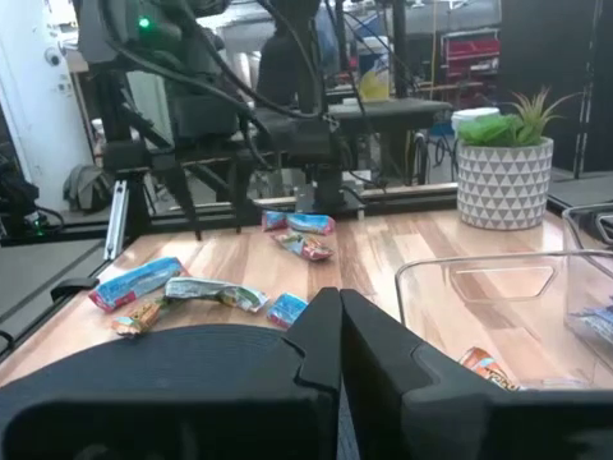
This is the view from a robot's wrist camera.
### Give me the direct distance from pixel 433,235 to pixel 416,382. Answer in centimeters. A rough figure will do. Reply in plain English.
61 centimetres or so.

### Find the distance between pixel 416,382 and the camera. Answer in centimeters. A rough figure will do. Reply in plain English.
6 centimetres from the camera.

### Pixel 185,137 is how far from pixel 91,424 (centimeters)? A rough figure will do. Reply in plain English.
approx 39 centimetres

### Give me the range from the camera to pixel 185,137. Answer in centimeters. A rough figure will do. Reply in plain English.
Estimated at 39 centimetres.

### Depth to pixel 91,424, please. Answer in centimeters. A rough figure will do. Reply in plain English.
3 centimetres.

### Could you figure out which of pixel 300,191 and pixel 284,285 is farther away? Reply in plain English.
Pixel 300,191.

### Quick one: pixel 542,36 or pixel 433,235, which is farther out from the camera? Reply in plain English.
Pixel 542,36 is more distant.

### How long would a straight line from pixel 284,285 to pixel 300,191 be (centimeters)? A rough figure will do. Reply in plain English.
~27 centimetres

